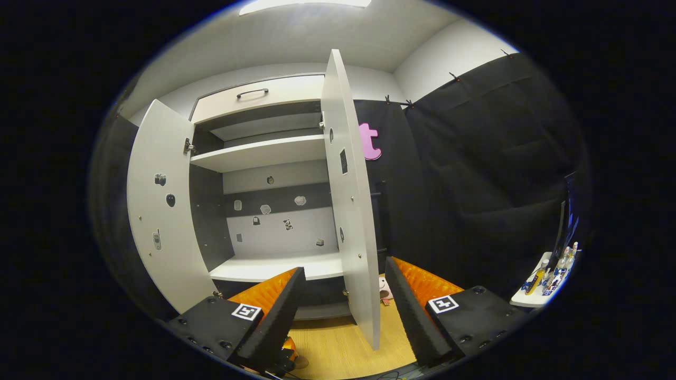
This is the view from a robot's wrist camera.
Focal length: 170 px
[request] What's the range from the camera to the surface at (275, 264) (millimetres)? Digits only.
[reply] 608
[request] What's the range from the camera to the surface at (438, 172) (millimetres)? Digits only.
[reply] 1018
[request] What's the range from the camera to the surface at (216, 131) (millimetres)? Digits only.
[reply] 535
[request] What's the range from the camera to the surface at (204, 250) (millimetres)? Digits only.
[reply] 434
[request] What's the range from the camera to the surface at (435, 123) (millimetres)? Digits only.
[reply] 966
